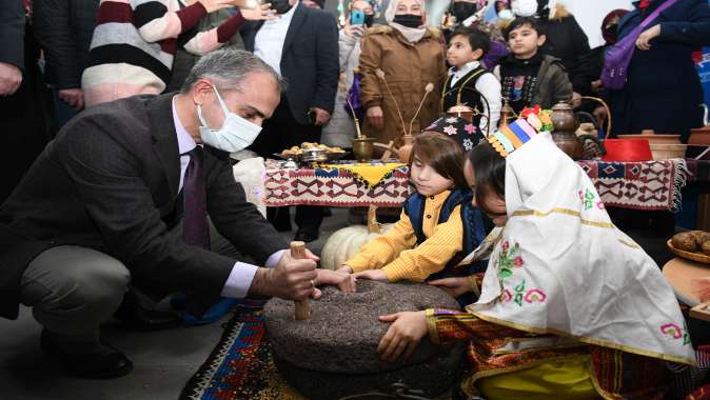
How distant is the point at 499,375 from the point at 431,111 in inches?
132

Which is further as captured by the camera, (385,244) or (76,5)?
(76,5)

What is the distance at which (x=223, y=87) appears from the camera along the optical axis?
85.9 inches

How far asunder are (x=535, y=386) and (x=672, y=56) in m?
3.72

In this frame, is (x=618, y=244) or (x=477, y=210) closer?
(x=618, y=244)

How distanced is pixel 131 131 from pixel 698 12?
14.3 ft

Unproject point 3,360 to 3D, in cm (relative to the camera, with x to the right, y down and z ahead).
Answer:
(-156, 71, 240)

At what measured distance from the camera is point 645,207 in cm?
334

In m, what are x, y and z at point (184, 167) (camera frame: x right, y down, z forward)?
(-0.75, -0.14, 2.38)

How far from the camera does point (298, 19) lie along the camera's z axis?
4.76m

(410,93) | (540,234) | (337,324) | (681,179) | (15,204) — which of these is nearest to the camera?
(540,234)

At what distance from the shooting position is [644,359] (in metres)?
1.72

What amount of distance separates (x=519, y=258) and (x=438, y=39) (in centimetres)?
381

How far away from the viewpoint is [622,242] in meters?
1.69

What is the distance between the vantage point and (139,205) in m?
1.98

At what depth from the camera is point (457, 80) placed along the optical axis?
15.2 feet

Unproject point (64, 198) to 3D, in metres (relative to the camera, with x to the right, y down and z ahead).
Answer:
(-1.16, -0.01, 2.16)

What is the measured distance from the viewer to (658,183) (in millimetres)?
3305

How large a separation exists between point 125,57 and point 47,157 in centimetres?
142

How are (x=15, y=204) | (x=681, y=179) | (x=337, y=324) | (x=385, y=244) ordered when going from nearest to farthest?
(x=337, y=324), (x=15, y=204), (x=385, y=244), (x=681, y=179)

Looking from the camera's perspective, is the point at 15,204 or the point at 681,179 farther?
the point at 681,179

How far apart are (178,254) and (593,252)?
55.3 inches

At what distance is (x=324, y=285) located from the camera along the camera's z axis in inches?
88.6
